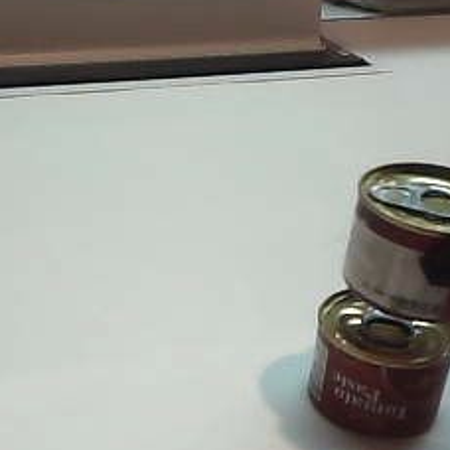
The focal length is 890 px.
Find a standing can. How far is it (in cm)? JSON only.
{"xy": [377, 377], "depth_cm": 33.3}
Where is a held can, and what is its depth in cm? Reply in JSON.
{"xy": [413, 239], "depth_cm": 30.6}
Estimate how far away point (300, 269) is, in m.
0.459
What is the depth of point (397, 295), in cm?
31.7
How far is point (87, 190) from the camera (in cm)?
52.5
